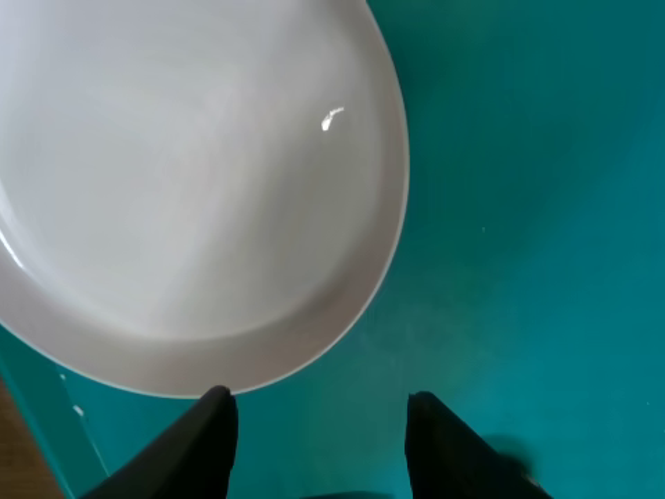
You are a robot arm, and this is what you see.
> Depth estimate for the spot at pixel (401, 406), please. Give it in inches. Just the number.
7.8
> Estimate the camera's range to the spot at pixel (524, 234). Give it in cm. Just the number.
16.5
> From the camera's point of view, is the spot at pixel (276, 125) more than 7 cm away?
Yes.
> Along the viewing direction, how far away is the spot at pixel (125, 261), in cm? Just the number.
18.4
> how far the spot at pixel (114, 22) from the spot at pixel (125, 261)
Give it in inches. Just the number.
3.5
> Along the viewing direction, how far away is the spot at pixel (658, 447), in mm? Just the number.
192
